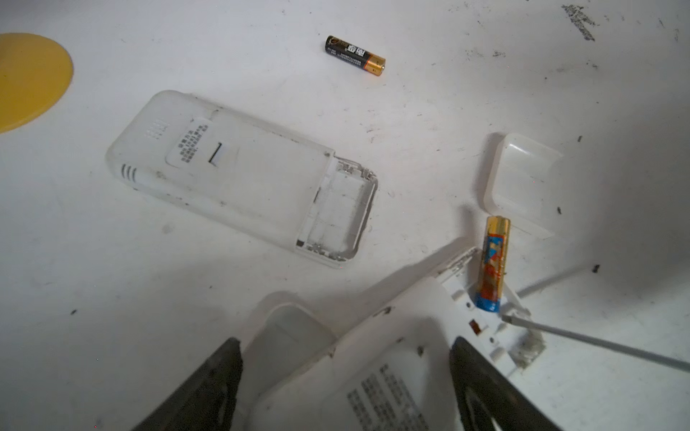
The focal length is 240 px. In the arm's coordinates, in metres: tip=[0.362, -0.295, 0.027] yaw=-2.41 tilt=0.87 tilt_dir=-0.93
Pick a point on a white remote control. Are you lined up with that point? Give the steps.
White remote control: at (392, 336)
Going straight down, the gripper lands at: (340, 348)
Offset right in the image ≈ 0.021 m
Offset up in the image ≈ 0.004 m
Image right, in the arm's axes = (cos(yaw), sin(yaw)) = (cos(-2.41), sin(-2.41)) = (-0.744, -0.668)
Image up, in the arm's axes = (-sin(yaw), cos(yaw)) = (0.668, -0.744)
Move = offset right × image right + offset up × image up = 0.021 × (-0.744, -0.668) + 0.004 × (0.668, -0.744) = (-0.013, -0.017) m
Target = tip + move = (0.362, -0.295) + (-0.013, -0.017) = (0.349, -0.312) m
Length of the move = √((-0.013)² + (-0.017)²) = 0.021 m
Lined up (within 0.02 m)? 0.021 ≥ 0.02, so no
